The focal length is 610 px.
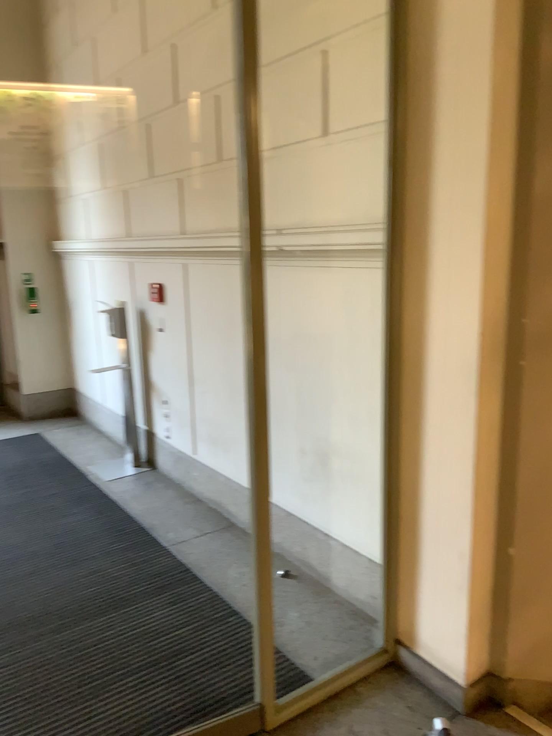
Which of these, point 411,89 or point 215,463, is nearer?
point 411,89

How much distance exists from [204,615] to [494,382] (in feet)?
5.86

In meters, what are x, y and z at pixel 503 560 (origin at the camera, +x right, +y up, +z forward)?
(0.87, -0.76, 2.32)

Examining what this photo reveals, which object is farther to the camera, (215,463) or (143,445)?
(143,445)

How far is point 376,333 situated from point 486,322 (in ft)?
1.87

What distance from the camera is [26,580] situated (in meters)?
3.28

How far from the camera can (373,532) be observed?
2.80 m

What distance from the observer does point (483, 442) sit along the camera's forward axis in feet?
7.22

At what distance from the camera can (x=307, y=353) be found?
303 cm

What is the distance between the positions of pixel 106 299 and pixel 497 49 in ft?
11.6

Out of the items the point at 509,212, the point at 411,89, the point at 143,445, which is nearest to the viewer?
the point at 509,212

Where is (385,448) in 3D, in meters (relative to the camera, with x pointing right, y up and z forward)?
(0.45, -0.36, 2.49)

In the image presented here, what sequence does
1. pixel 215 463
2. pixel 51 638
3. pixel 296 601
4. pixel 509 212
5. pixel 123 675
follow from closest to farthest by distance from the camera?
pixel 509 212 → pixel 123 675 → pixel 51 638 → pixel 296 601 → pixel 215 463

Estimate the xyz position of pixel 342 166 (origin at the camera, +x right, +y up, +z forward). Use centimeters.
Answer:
(30, 85, 269)

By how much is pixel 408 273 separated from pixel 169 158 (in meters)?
2.15

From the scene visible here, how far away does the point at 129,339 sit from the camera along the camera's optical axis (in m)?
4.59

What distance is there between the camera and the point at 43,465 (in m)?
4.92

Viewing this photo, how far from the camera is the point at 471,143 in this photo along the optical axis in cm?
205

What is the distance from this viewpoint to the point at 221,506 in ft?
13.2

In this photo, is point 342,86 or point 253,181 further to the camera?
point 253,181

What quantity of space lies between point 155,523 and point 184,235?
6.04ft

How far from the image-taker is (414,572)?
2492 mm

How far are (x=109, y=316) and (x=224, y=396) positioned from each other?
1491mm
